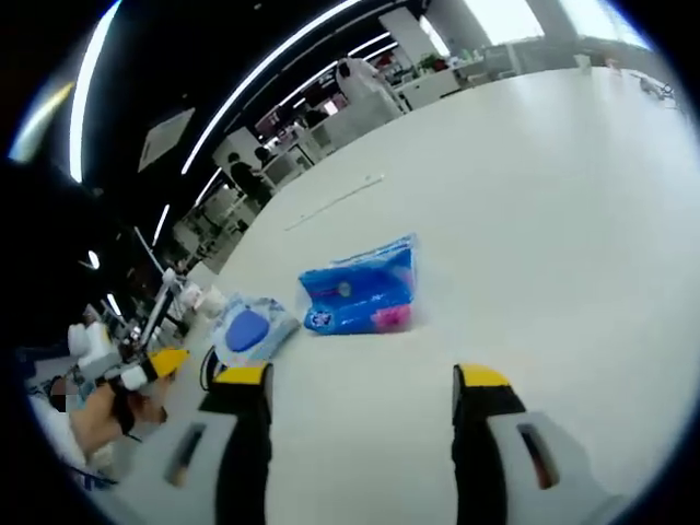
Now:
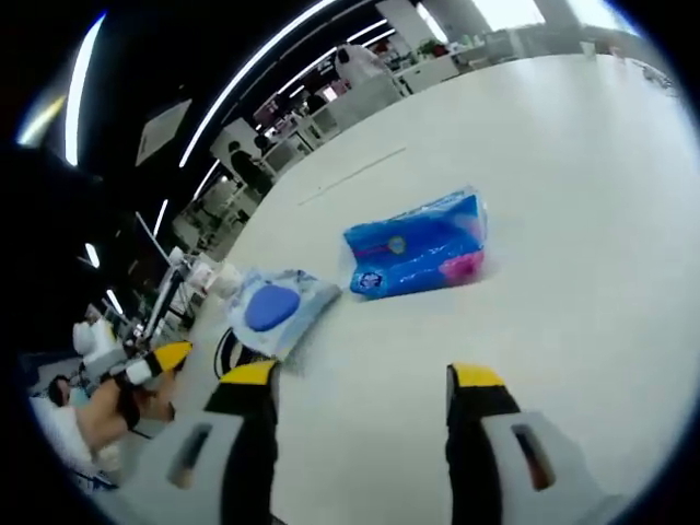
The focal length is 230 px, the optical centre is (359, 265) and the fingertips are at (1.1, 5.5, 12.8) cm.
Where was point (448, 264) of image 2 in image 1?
[380, 313]
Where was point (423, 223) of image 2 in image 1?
[366, 272]
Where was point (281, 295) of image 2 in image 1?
[255, 321]
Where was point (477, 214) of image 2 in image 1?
[410, 267]
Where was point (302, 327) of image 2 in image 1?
[267, 353]
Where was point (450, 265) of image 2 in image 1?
[381, 315]
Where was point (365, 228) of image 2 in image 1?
[318, 273]
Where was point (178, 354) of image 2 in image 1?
[173, 361]
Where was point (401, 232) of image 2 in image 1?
[348, 278]
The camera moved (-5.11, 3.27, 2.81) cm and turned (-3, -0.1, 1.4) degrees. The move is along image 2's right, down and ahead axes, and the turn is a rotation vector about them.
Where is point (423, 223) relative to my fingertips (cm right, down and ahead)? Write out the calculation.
In image 1: (366, 272)
Lens distortion: small
Without the rotation = (366, 272) rotated by (3, 0.1, -1.4) degrees = (366, 260)
Parallax in x = 366 − 423 = -57 px
Pixels from centre = 366 − 359 = 7 px
Depth = (focal length × move right − pixels from centre × move ahead) ÷ parallax = (230 × (-5.11) − 7 × 2.81) ÷ (-57) = (-1175.3 − 19.67) ÷ (-57) = -1194.97 ÷ (-57) = 21.0 cm
Right of the camera ≈ 6.2 cm
Down from the camera ≈ -4.0 cm
From the fingertips = (right, down, depth) − fingertips = (6.2, -4.0, 21.0) − (1.1, 5.5, 12.8) = (5.1, -9.5, 8.2) cm
Is that point where the fingertips would close? no
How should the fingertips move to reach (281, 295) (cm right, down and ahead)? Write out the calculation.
In image 1: (255, 321)
Lens distortion: too large to triangulate
Depth ≈ 29.8 cm
Right of the camera ≈ -10.6 cm
Down from the camera ≈ 4.1 cm
From the fingertips = (right, down, depth) − fingertips = (-10.6, 4.1, 29.8) − (1.1, 5.5, 12.8) = (-11.7, -1.4, 17.0) cm
Is that point where the fingertips would close? no
